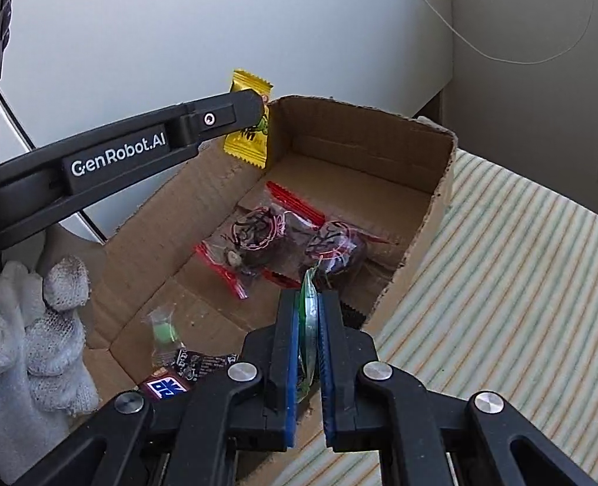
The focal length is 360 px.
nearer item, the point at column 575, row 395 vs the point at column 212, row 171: The point at column 575, row 395
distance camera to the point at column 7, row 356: 3.6 in
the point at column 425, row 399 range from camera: 2.7 in
